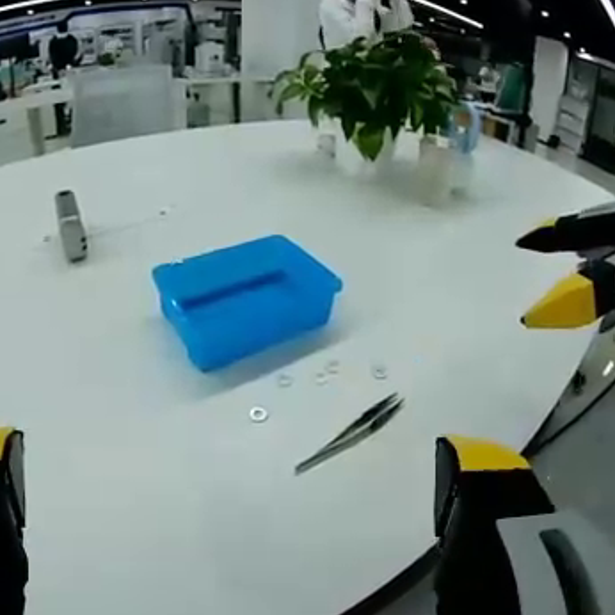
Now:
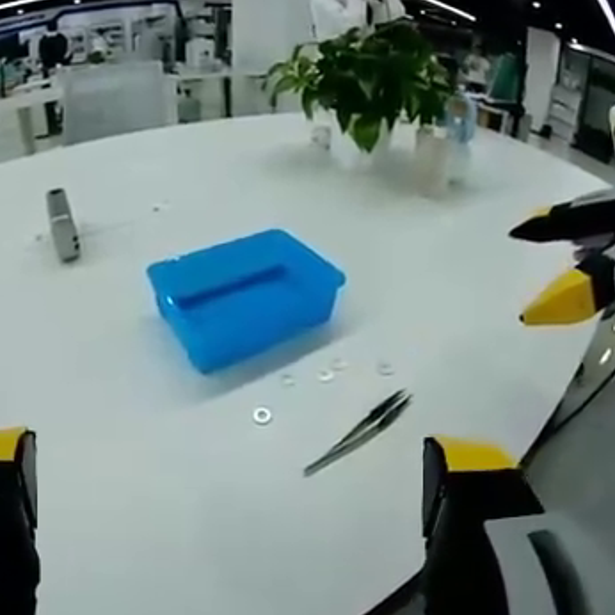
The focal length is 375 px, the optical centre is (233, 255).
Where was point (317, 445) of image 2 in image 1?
[309, 444]
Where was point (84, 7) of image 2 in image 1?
[94, 9]
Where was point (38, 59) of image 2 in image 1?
[48, 60]
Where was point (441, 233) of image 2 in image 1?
[442, 242]
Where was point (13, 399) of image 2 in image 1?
[18, 392]
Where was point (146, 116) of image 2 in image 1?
[155, 120]
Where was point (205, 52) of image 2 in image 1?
[214, 56]
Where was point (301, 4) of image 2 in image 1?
[310, 11]
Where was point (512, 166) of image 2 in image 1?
[516, 176]
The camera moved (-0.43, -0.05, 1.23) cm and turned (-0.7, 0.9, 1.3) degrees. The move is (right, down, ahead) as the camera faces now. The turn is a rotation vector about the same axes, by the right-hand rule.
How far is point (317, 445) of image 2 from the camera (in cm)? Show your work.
Same point in image 1: (309, 444)
Lens distortion: too large to triangulate
Depth by eye ≈ 26.4 cm
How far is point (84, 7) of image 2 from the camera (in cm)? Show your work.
Same point in image 1: (94, 9)
Lens distortion: too large to triangulate
Depth by eye ≈ 406.6 cm
